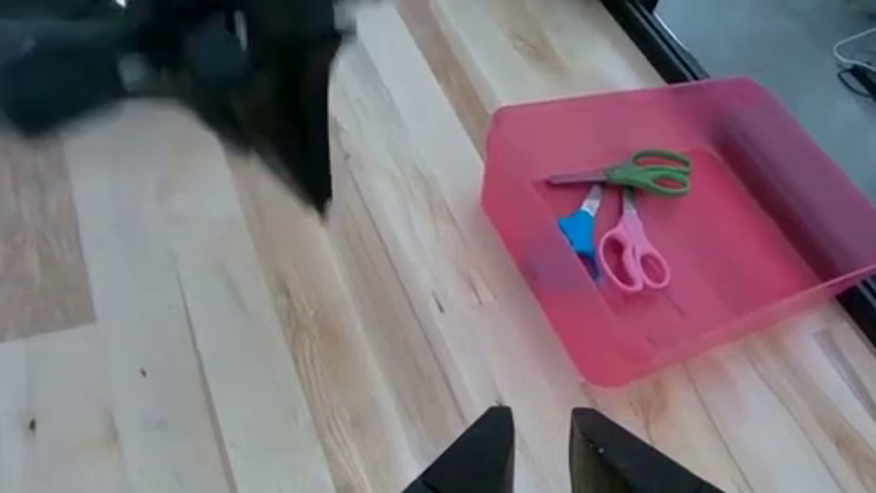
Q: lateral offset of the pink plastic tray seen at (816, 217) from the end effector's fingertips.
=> Right 9.7 in.
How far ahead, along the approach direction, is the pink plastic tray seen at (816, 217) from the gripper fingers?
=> 14.5 in.
